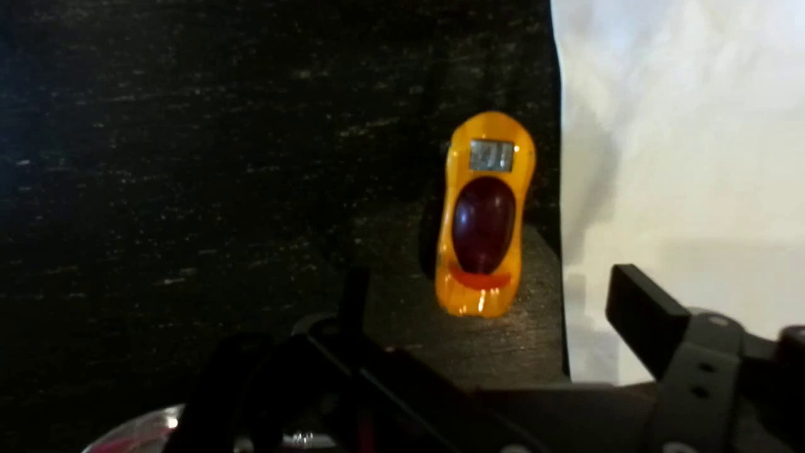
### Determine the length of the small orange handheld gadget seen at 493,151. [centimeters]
7.1 centimeters

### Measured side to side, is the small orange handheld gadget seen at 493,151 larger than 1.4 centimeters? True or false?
true

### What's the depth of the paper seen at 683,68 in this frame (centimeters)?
16.3 centimeters

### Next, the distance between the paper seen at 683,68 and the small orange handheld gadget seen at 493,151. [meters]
0.076 meters

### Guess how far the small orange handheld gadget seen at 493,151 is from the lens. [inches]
6.1 inches

